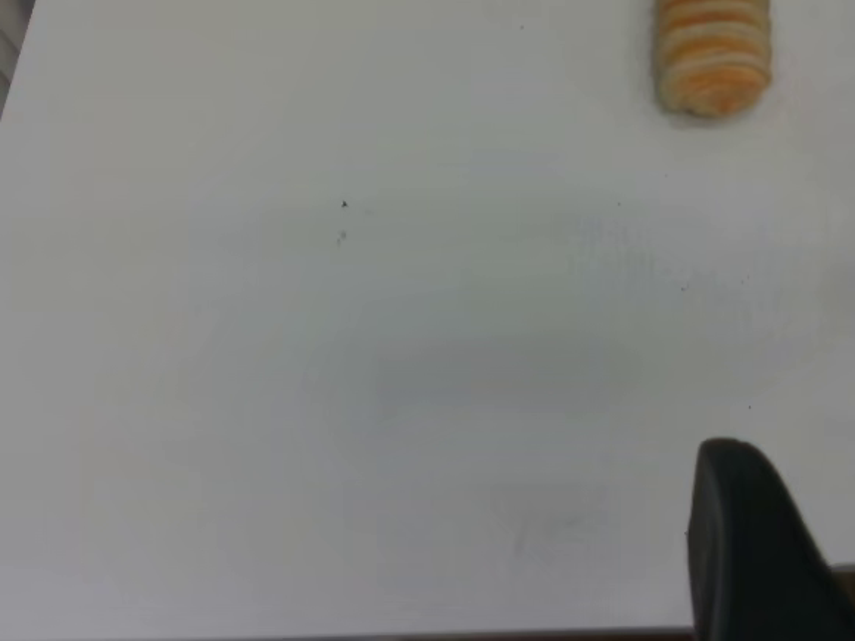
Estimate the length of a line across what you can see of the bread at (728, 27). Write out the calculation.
Actual size ≈ 6.5 cm
Opposite edges: (654, 27), (770, 27)
Size in pixels = 770 - 654 = 116 px
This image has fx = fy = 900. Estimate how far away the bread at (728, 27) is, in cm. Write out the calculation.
Depth = focal length * actual size / size in pixels = 900 * 6.5 / 116 = 50.4 cm
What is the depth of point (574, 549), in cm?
42.1
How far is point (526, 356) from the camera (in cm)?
46.5
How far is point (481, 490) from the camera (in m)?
0.436
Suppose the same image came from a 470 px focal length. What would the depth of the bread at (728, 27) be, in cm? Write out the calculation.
Depth = focal length * actual size / size in pixels = 470 * 6.5 / 116 = 26.3 cm
